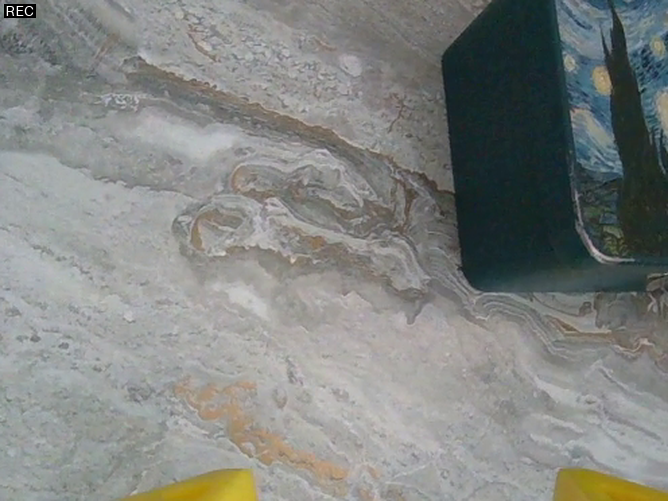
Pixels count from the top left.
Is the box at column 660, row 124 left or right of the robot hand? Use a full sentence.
With the gripper as reference, the box at column 660, row 124 sits to the right.
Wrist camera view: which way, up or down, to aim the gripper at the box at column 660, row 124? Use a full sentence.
Judging by the wrist camera, the tool tip reaches alignment with the box at column 660, row 124 by moving up.
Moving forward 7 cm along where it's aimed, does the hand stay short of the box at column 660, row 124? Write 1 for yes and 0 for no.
1
